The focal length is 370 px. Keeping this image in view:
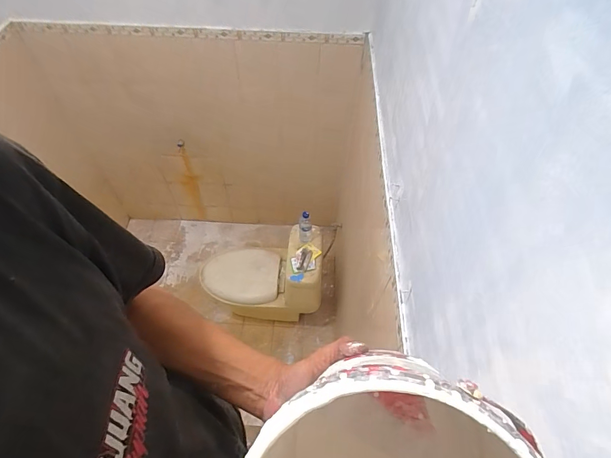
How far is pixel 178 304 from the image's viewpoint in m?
0.420

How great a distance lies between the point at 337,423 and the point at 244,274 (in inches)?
69.30

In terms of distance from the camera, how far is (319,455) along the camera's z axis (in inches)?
13.59

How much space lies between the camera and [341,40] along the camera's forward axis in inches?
61.06

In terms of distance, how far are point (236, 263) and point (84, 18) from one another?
133.0 cm

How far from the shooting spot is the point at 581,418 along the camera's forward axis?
332 mm

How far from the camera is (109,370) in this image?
22.1 cm

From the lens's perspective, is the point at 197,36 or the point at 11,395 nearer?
the point at 11,395

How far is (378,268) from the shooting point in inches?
95.54

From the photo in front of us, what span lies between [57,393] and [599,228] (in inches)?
16.31

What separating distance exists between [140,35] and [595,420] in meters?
1.961

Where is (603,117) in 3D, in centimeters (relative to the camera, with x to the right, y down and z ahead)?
(26.7, -10.0, 33.3)

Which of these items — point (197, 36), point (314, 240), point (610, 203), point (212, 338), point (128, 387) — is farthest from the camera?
point (314, 240)

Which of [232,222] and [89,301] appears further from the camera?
[232,222]

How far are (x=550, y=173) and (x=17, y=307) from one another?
1.541 feet

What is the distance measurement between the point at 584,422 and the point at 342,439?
0.214 metres

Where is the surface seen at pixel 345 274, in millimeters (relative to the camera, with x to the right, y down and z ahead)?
(274, 310, 2561)

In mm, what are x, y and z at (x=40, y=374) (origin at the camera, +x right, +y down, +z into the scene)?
(-132, 72, 185)

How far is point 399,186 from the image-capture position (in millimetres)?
1010

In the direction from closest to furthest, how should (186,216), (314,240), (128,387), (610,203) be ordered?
(128,387) < (610,203) < (314,240) < (186,216)

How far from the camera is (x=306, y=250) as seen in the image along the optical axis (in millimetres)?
1857

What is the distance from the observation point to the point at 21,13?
58.89 inches

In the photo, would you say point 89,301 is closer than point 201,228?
Yes
